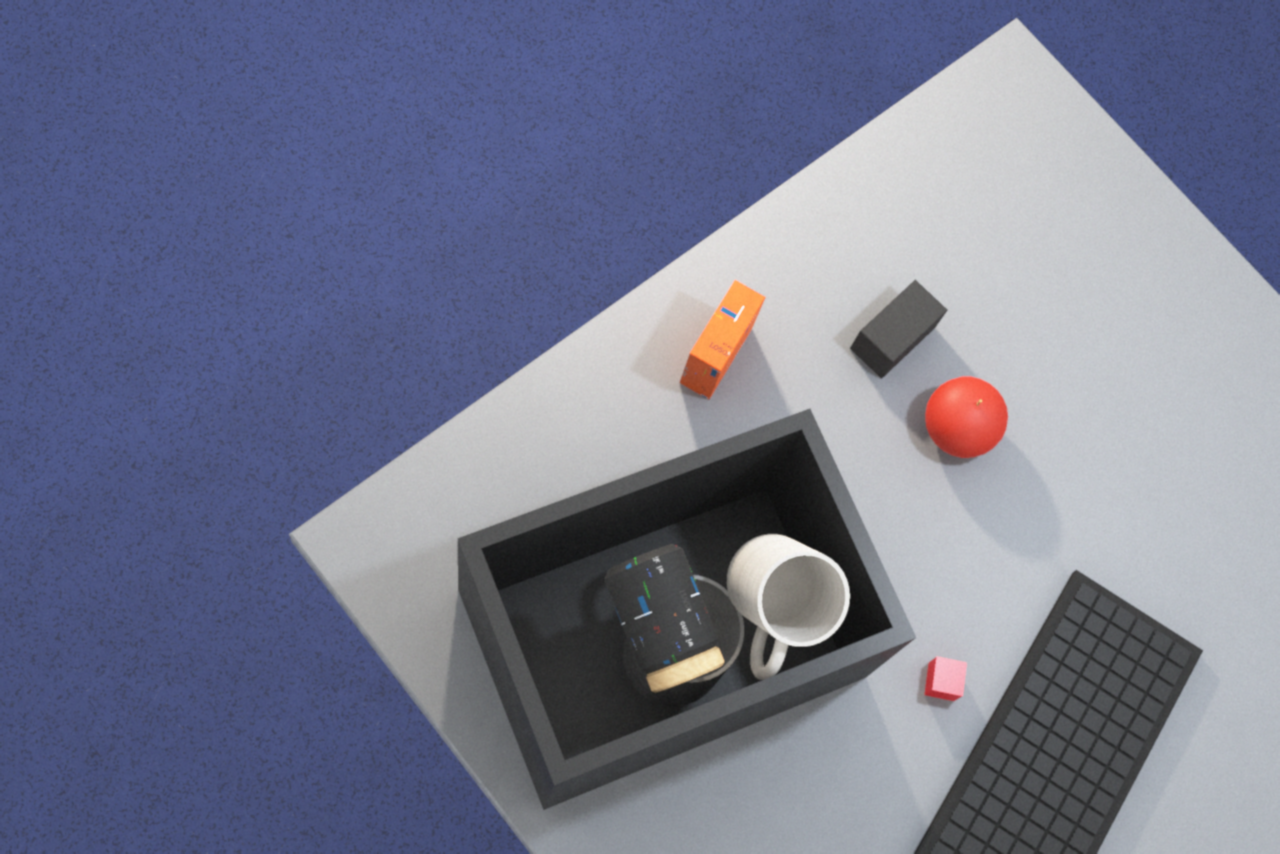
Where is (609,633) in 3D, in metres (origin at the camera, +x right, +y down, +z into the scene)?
(-0.026, 0.177, 1.432)

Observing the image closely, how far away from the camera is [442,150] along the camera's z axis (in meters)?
2.280

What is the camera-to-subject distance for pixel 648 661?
1.261 metres

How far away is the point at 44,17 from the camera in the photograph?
2284 mm

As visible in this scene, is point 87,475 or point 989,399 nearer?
point 989,399

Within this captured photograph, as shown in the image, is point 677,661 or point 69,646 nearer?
point 677,661

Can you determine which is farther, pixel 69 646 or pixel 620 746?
pixel 69 646

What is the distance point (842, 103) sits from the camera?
2.367m

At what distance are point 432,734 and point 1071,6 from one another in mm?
1400

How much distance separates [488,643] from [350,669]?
755 millimetres

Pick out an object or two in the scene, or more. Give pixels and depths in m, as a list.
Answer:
- box [722,339]: 1.454 m
- mug [788,596]: 1.337 m

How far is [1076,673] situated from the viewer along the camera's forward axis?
4.761ft

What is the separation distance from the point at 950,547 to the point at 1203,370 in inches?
12.26

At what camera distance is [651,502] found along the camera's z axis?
1.358 metres

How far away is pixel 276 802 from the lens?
77.98 inches

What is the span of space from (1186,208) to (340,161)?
3.738 feet

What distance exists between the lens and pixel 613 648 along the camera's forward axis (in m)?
1.428

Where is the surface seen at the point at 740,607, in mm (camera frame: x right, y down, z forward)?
(79, 141, 1307)
